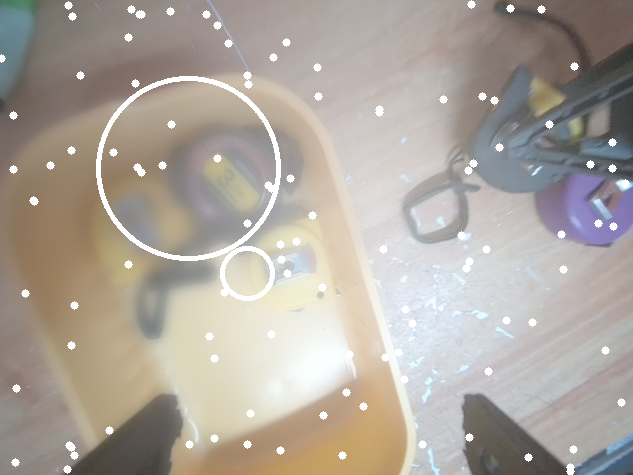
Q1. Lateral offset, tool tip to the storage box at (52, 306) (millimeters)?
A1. 133 to the left

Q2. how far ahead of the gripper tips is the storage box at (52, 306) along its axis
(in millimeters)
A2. 57

